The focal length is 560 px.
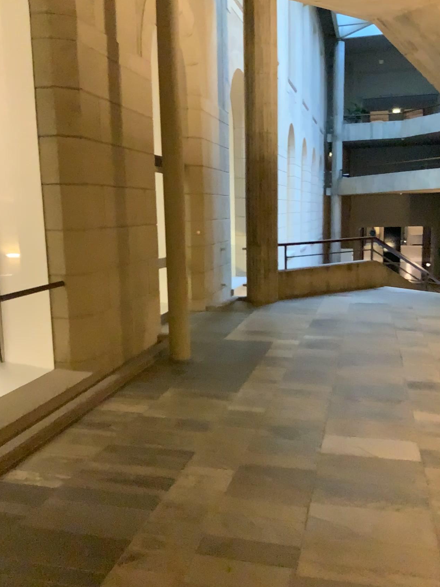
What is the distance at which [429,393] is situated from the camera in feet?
14.5

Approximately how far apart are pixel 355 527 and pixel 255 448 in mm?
997

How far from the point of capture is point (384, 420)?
3934 millimetres

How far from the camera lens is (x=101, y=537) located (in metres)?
2.60

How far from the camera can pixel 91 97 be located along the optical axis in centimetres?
477

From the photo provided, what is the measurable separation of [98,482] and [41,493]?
306 millimetres

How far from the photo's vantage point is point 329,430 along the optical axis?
3.79 meters

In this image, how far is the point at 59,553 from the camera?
8.17ft

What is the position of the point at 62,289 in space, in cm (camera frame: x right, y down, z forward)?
(-139, -4, 495)

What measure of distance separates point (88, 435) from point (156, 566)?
1551 millimetres

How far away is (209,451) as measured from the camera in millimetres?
3511

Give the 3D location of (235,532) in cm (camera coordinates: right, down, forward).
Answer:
(7, 112, 262)

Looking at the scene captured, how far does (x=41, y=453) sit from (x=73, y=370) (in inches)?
60.0

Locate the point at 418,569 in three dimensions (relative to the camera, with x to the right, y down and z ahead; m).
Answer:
(0.83, 1.15, 2.33)

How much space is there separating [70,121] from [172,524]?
345 cm

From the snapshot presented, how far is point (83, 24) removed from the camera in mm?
4645

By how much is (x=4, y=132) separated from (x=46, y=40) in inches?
32.6

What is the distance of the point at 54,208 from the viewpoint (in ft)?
15.8
